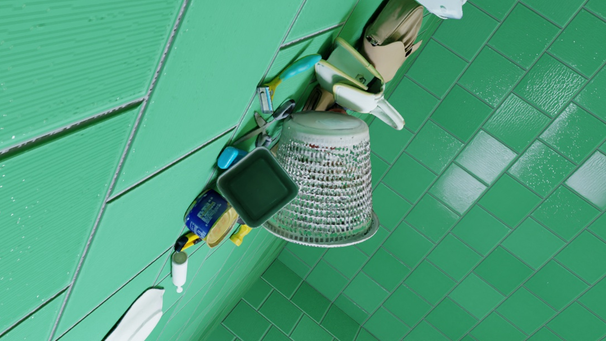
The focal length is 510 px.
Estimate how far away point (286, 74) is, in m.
0.688
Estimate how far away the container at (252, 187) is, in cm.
76.7
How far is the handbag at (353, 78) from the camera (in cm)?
87.0
